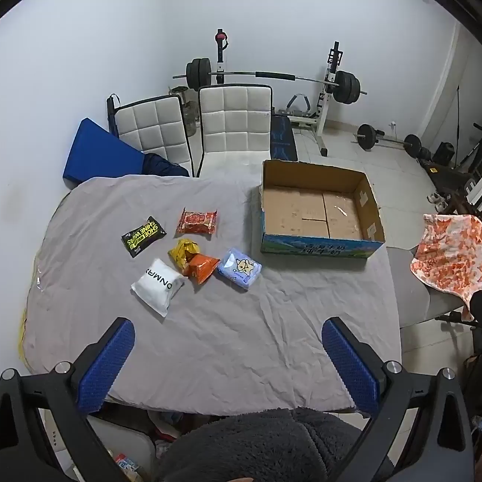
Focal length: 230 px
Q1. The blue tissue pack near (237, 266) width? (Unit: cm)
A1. 9.3 cm

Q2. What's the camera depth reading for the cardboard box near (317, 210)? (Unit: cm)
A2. 64.2 cm

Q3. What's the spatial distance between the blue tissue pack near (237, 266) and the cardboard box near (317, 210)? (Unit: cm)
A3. 31.1 cm

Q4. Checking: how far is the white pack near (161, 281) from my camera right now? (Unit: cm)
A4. 50.2 cm

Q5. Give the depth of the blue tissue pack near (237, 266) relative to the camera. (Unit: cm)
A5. 54.3 cm

